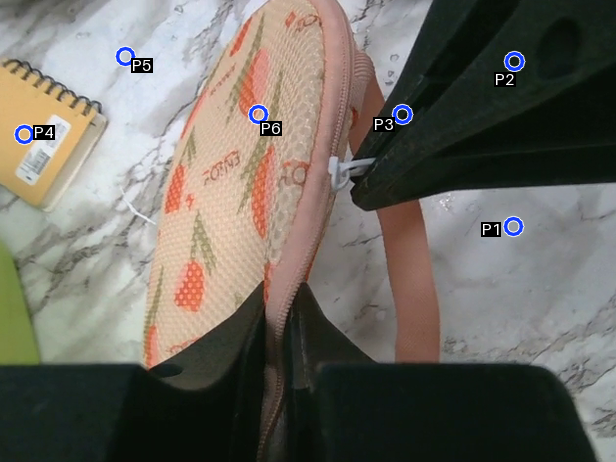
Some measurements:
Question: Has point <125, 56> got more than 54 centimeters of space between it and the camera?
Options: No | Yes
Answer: No

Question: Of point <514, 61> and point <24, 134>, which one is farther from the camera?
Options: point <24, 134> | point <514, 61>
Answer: point <24, 134>

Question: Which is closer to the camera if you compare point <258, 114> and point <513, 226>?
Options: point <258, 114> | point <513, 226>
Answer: point <258, 114>

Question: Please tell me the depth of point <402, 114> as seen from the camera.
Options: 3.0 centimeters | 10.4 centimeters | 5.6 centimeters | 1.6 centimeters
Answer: 10.4 centimeters

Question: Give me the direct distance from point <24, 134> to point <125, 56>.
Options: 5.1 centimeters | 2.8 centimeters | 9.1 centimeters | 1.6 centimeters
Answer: 9.1 centimeters

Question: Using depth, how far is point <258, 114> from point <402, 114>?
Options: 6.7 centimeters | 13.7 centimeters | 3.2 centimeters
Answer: 6.7 centimeters

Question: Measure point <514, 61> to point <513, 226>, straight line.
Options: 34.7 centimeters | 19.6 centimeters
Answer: 19.6 centimeters

